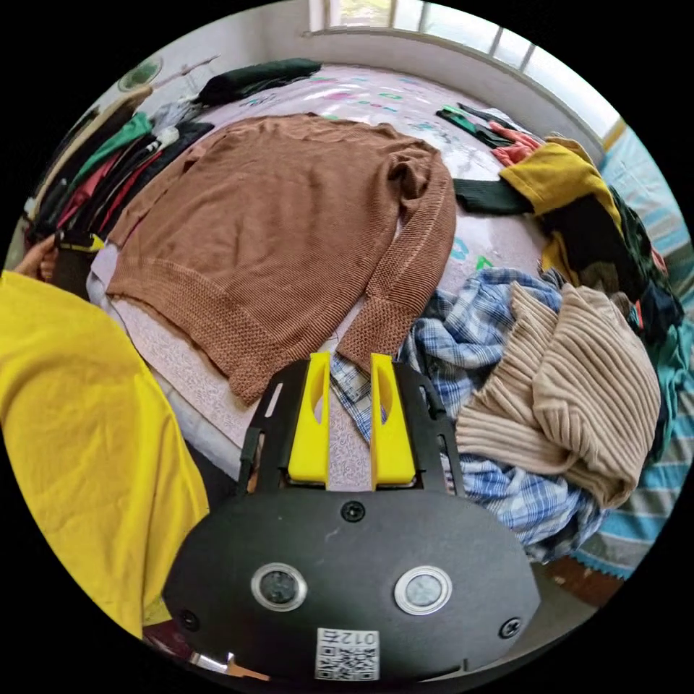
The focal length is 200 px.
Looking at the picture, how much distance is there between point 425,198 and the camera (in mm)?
282

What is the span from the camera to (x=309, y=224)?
0.280 metres

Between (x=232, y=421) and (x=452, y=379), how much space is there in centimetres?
29.7

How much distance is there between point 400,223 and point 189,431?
48.4cm

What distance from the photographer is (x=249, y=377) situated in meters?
0.247

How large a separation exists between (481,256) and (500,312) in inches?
5.97

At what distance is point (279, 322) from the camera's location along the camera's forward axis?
25.5 centimetres

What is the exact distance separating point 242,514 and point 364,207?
1.275ft

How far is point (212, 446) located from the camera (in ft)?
0.803

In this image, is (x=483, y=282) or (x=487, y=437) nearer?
(x=487, y=437)

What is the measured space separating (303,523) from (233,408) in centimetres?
25.7

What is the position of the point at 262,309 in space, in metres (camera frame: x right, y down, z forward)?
(-0.115, -0.061, 0.255)

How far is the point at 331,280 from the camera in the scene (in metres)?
0.268

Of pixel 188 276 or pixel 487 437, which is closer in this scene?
pixel 487 437

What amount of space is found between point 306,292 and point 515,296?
0.983 feet

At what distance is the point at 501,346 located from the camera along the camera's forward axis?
0.219 m

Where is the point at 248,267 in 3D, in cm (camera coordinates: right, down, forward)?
(-14.7, -12.8, 26.3)

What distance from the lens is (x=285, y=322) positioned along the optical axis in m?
0.255

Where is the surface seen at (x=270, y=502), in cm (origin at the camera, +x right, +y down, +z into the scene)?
(-2.1, 4.1, 4.4)

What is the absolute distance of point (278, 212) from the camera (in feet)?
0.929
